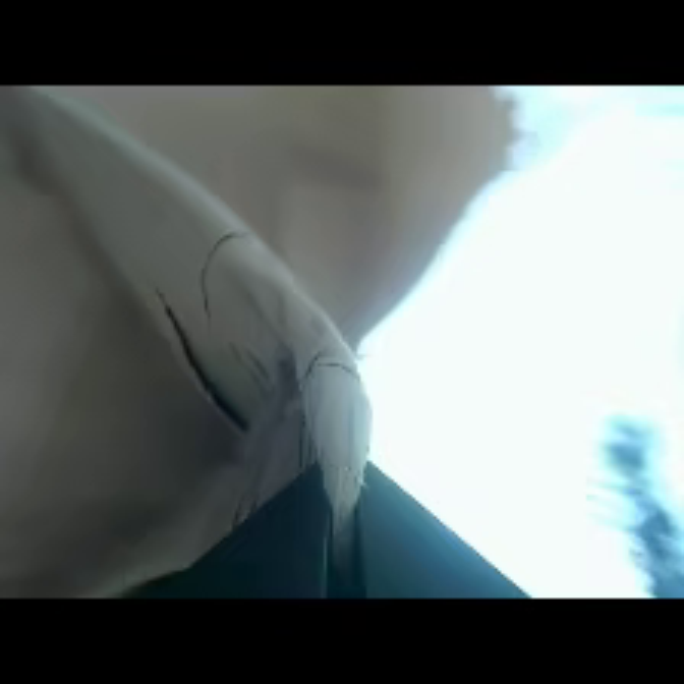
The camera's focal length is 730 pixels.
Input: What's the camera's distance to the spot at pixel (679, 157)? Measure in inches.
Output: I'd estimate 15.4 inches.
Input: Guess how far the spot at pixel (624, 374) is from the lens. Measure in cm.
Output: Estimated at 38.4 centimetres.
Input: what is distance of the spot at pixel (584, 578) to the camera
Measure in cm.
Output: Close to 37.4 centimetres.
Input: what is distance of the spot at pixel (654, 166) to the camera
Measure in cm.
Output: It's about 38.8 centimetres away.
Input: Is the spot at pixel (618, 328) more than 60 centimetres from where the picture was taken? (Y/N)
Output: N.
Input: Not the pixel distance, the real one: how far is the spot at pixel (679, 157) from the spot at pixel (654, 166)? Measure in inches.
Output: Around 0.7 inches, point to point.
